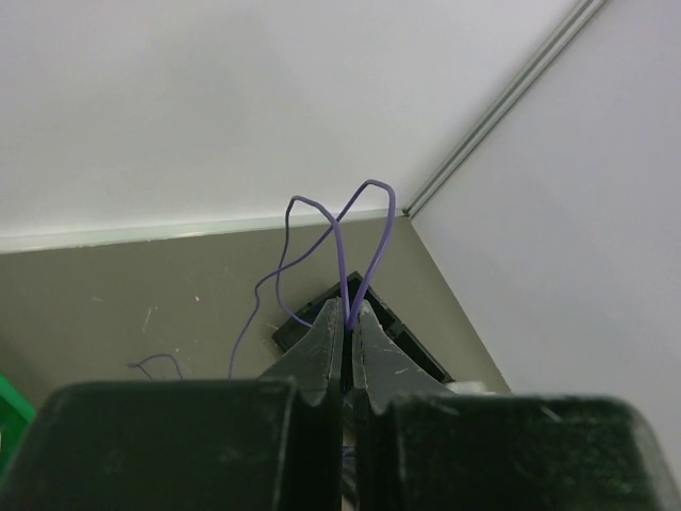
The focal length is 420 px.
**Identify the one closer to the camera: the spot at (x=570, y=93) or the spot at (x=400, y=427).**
The spot at (x=400, y=427) is nearer the lens.

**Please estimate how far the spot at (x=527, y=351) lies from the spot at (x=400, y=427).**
Straight line: 36.2 in.

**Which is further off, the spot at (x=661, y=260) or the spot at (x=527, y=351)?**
The spot at (x=527, y=351) is more distant.

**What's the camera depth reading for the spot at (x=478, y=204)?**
About 35.8 in.

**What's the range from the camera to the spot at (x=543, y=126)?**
Depth: 30.7 in.

